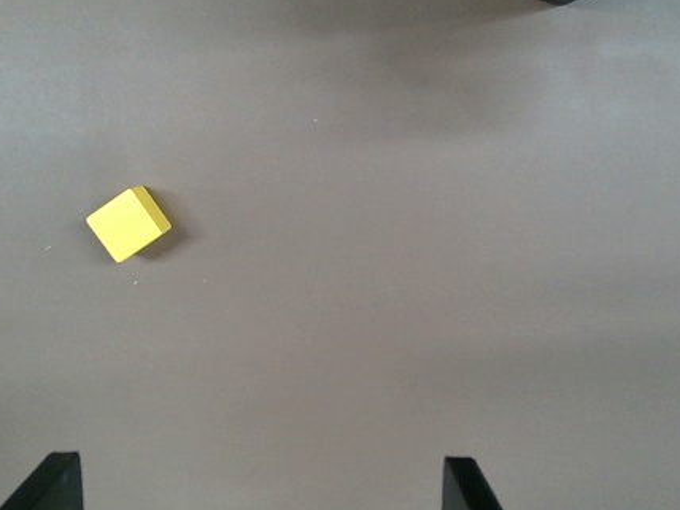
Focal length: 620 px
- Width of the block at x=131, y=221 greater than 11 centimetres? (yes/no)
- No.
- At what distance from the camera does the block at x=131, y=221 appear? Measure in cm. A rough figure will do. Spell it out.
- Fifty-four centimetres.
